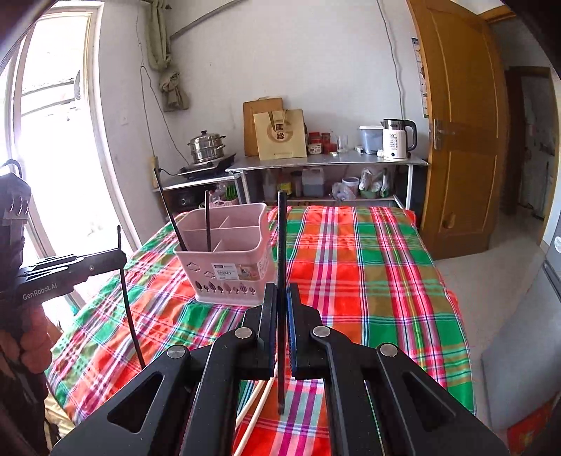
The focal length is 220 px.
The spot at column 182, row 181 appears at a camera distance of 136.2 centimeters.
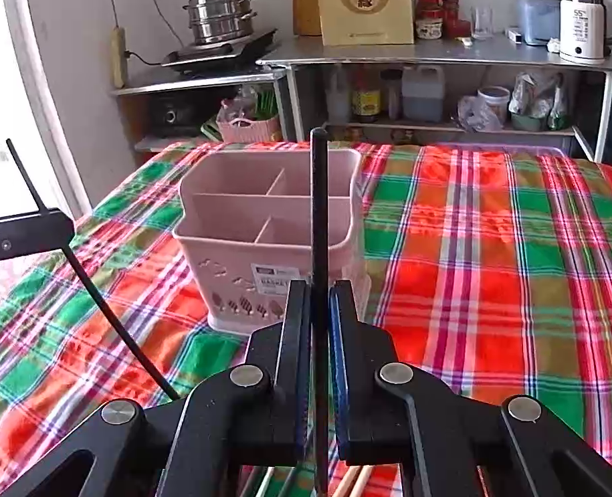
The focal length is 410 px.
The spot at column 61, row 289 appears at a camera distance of 45.4 centimeters.
